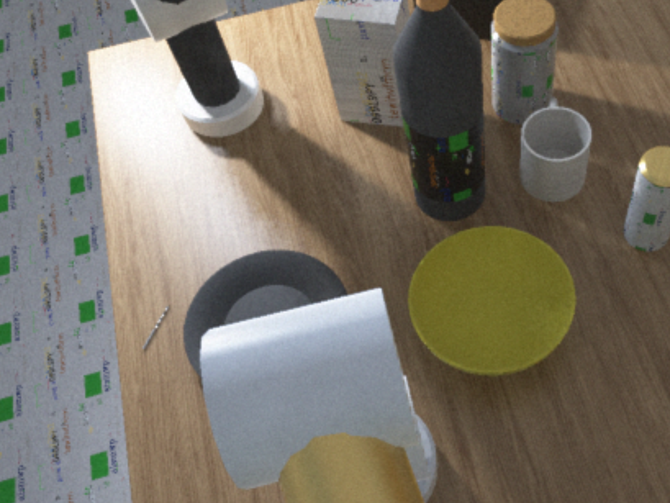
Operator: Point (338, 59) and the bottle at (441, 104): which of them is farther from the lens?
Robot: point (338, 59)
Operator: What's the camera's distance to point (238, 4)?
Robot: 2.658 m
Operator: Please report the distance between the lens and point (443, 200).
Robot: 0.929 m
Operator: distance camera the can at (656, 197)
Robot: 0.803 m
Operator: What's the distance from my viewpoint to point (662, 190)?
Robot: 0.791 m
